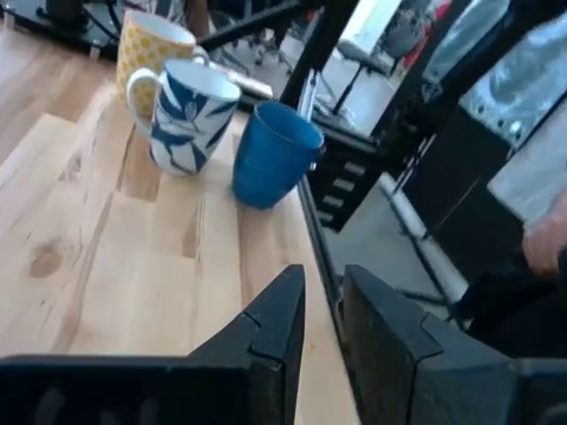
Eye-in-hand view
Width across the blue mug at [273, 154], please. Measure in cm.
8.0
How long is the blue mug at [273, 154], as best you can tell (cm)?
12.6
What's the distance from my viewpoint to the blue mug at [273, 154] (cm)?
40.9
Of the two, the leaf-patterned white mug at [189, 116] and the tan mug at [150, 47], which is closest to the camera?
leaf-patterned white mug
